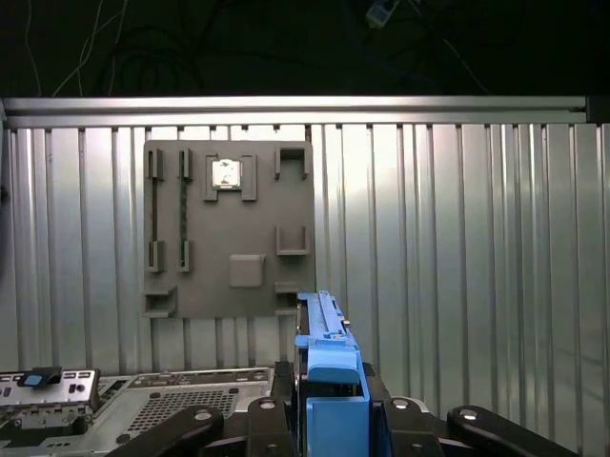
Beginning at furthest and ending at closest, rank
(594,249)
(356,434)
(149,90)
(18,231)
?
1. (149,90)
2. (594,249)
3. (18,231)
4. (356,434)

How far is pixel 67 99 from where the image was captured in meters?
0.454

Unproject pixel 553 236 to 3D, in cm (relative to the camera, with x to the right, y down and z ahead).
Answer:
(33.2, 0.4, 50.0)

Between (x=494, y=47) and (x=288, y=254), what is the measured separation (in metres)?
1.331

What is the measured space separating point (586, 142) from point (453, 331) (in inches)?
12.40

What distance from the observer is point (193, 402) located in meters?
0.372

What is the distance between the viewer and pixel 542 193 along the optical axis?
49.9cm

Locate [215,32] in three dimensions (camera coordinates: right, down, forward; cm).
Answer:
(-30.5, -68.8, 128.0)

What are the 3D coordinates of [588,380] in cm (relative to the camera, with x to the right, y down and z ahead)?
(38.2, 19.8, 50.2)

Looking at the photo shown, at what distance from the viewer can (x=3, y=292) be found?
1.472ft

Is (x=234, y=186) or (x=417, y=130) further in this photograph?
(x=417, y=130)

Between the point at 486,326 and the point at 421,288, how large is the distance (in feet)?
0.333

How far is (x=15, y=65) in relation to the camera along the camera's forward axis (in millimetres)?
1243

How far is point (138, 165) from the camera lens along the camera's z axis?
0.460 m

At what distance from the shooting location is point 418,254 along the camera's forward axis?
487mm

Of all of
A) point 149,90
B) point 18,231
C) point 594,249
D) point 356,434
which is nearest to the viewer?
point 356,434

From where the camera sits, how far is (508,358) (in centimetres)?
49.4

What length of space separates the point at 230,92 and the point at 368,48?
0.510m

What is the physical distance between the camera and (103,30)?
4.126 ft

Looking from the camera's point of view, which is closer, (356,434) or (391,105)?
(356,434)

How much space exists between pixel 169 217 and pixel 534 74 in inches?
57.67

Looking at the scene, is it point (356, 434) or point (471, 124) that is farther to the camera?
point (471, 124)

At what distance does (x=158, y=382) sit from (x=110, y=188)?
0.777 ft
